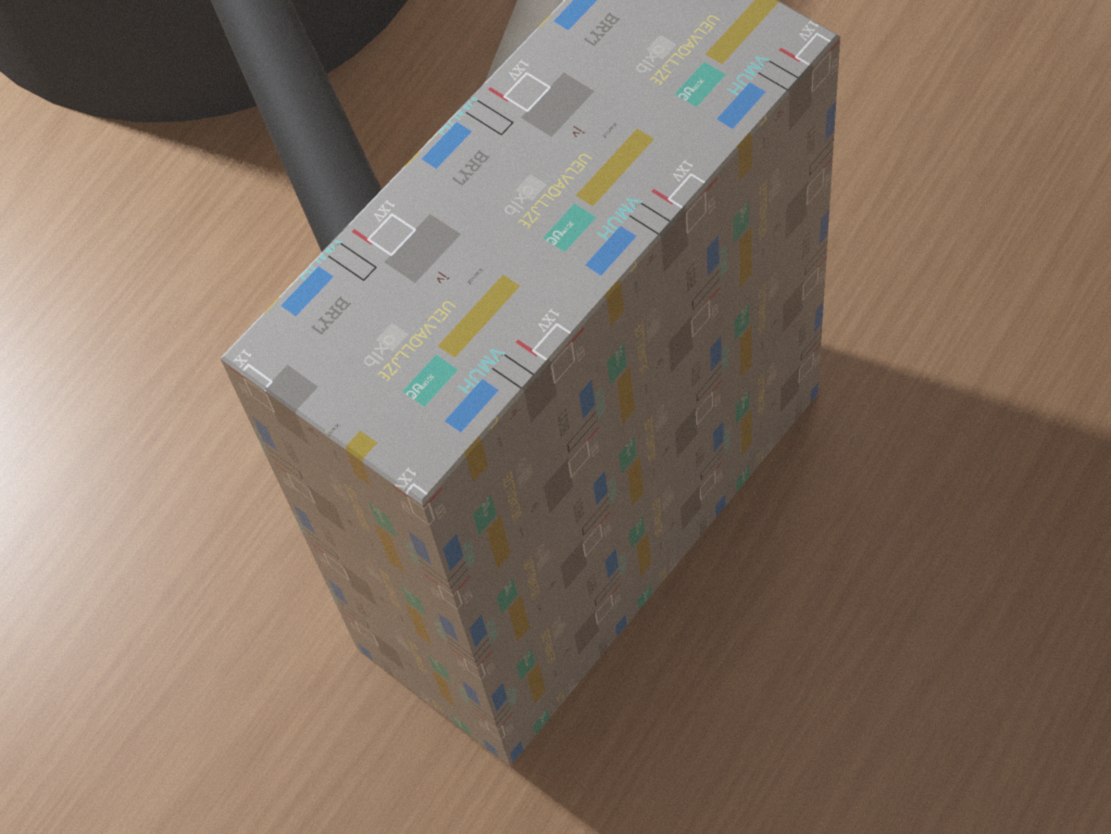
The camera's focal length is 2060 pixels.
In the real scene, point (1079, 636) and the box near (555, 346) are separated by 23.7 cm, point to point.
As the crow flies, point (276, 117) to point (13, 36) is 18.3 cm.
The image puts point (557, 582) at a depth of 56.0 cm.
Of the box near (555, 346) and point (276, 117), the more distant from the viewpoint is point (276, 117).
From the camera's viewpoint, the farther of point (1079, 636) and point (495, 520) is point (1079, 636).
